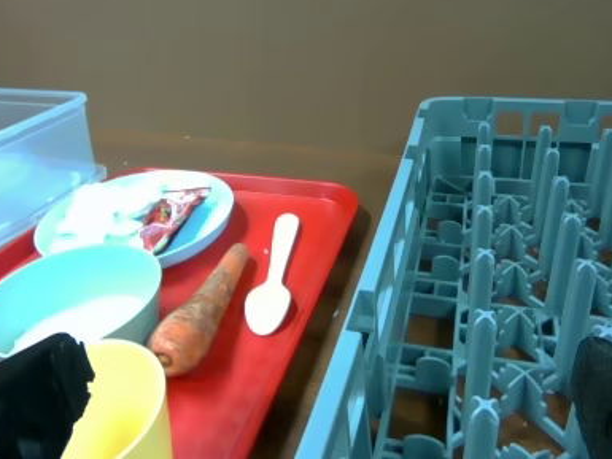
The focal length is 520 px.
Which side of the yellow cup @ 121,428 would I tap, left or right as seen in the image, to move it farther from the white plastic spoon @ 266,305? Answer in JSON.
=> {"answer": "right"}
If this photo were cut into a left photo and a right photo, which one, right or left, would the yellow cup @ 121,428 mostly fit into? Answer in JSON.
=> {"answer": "left"}
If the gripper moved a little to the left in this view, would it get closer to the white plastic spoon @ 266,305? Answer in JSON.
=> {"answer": "yes"}
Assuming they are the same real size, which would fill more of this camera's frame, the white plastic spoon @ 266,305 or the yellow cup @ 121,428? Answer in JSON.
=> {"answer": "the yellow cup"}
